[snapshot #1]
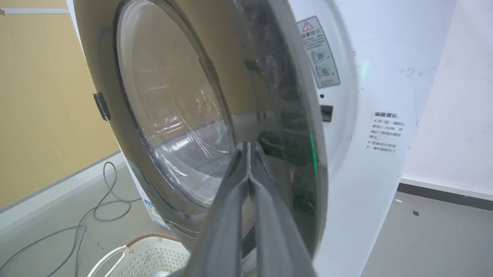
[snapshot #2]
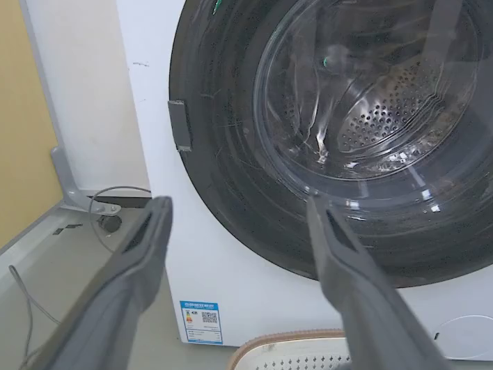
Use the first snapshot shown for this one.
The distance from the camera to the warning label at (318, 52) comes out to 21.3 centimetres.
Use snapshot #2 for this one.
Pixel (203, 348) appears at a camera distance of 67.2 centimetres.
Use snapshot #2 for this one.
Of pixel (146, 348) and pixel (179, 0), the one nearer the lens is pixel (179, 0).
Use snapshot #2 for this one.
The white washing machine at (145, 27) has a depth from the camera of 38.9 centimetres.
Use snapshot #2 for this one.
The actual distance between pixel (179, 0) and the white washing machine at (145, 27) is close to 5.1 centimetres.
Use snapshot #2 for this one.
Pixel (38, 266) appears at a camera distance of 93.9 centimetres.
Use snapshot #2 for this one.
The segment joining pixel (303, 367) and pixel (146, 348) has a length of 33.5 centimetres.
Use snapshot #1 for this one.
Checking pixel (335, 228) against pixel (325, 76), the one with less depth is pixel (325, 76).
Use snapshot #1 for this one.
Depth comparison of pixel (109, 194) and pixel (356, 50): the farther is pixel (109, 194).
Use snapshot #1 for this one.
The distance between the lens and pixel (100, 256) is 59.3 centimetres.
